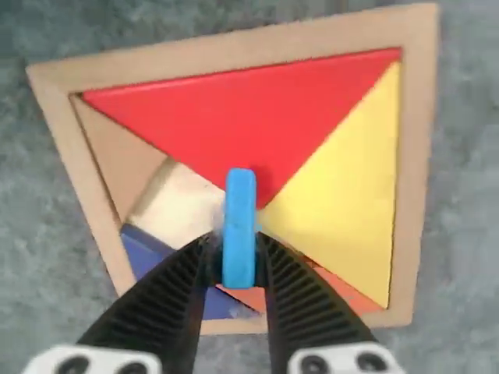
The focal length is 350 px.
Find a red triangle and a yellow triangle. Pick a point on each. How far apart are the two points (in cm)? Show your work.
Red triangle: at (260, 120), depth ≈ 11.0 cm
Yellow triangle: at (333, 212), depth ≈ 12.5 cm
Offset in the image plane ≈ 4.0 cm
Depth offset = 12.5 - 11.0 = 1.5 cm
Distance = sqrt(offset in the image plane^2 + depth offset^2) = sqrt(4.0^2 + 1.5^2) = 4.3 cm
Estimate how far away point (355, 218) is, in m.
0.126
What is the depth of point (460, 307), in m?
0.158
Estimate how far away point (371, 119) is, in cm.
11.0
